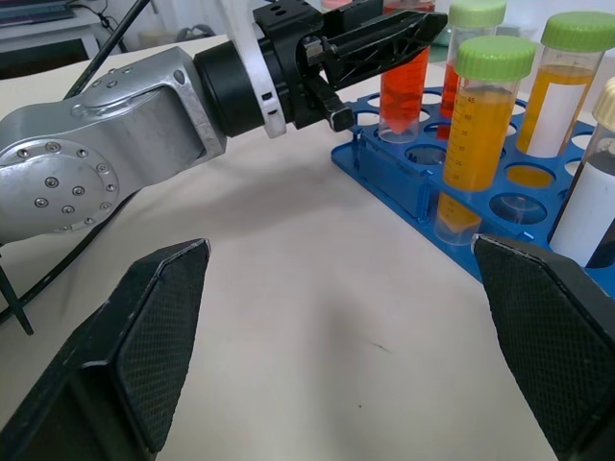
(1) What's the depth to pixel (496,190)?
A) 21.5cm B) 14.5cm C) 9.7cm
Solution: A
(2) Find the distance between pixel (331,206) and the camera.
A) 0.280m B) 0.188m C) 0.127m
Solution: A
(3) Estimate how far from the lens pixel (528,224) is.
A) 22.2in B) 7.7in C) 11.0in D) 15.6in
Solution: B
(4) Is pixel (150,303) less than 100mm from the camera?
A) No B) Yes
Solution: B
